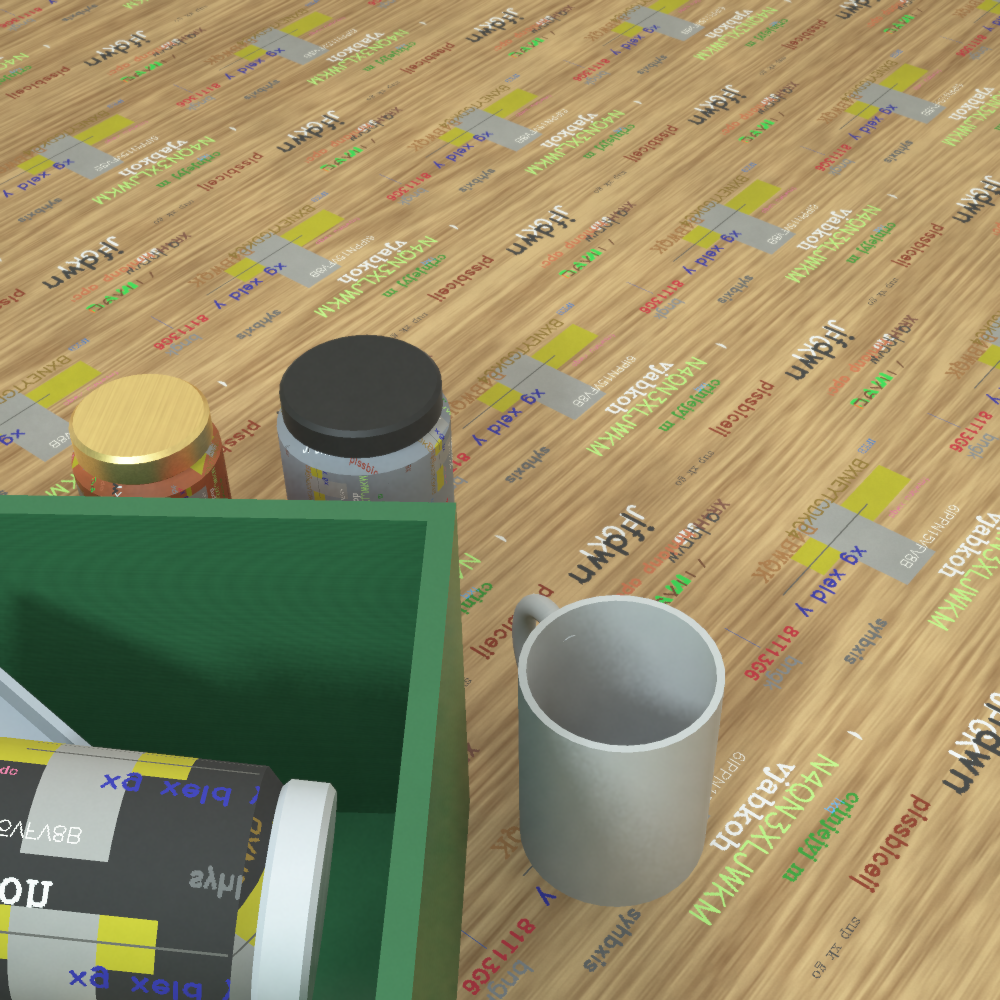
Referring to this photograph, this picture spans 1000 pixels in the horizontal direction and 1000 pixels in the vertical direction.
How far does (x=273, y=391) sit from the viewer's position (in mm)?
852

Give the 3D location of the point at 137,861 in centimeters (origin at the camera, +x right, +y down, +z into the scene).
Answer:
(-9.4, 9.4, 40.8)

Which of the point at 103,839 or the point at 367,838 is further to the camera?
the point at 367,838

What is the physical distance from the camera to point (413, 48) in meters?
1.142

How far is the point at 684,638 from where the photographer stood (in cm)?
59.9

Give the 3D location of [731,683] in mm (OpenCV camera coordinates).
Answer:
(103, 82, 696)

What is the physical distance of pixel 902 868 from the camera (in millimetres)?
625

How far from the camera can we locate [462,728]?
0.593 m

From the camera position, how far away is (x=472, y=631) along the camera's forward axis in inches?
28.40

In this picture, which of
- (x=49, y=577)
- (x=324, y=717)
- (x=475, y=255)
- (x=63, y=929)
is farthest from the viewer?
(x=475, y=255)

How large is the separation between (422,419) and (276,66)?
22.23 inches

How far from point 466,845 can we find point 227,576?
0.529 ft

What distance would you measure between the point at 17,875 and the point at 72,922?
0.019 metres

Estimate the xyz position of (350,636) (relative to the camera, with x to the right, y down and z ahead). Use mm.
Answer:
(-54, 50, 571)

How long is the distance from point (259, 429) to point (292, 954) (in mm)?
453

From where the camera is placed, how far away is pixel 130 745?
2.035 ft

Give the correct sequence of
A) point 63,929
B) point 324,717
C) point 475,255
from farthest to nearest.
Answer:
point 475,255 → point 324,717 → point 63,929

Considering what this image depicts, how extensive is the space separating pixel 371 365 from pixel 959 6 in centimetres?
71.9

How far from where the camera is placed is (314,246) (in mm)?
955

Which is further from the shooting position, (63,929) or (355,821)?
(355,821)

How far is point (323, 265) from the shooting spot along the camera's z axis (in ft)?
3.083

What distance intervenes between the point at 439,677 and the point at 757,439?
38.1 cm
